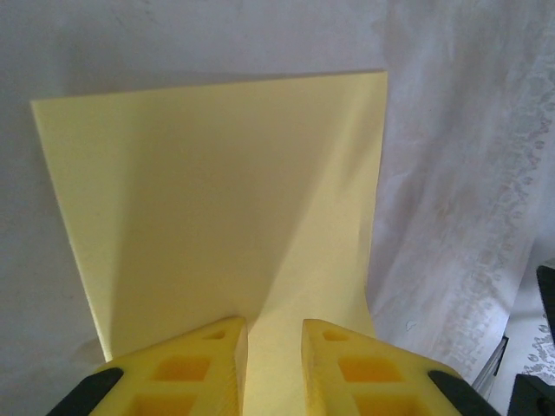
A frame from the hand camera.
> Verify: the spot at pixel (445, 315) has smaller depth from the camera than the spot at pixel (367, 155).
no
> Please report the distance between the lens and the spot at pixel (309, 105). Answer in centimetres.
8.8
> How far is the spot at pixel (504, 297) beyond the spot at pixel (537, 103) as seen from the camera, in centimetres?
17.2
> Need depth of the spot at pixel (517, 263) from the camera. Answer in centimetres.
43.6
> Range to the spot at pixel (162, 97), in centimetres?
6.1
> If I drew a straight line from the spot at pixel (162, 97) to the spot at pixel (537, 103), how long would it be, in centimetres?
31.9
